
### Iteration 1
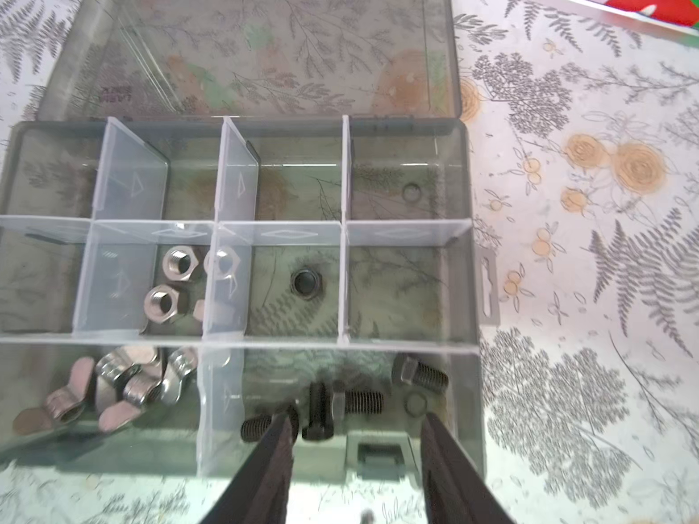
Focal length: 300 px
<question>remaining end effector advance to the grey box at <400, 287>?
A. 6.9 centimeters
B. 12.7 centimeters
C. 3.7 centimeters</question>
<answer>B</answer>

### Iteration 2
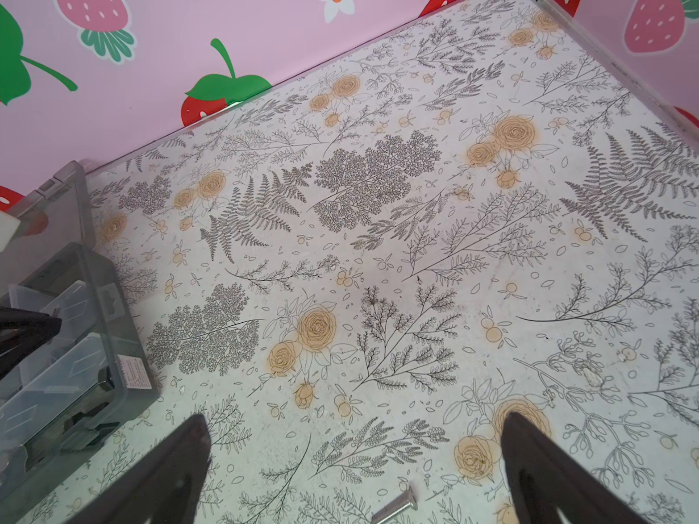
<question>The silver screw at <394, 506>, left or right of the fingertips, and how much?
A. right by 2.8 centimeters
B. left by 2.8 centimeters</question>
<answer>A</answer>
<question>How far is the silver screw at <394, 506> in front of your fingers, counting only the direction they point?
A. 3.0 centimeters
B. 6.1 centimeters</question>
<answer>B</answer>
